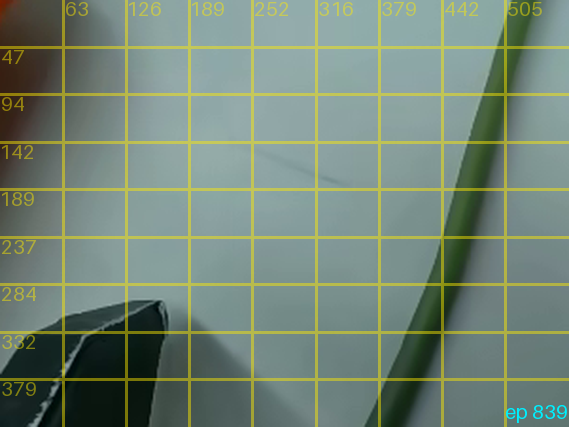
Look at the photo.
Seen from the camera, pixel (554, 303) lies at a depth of 10.5 cm.
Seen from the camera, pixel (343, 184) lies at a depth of 11.5 cm.
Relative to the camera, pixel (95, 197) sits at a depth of 12.1 cm.
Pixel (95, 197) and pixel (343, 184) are 3.9 cm apart.
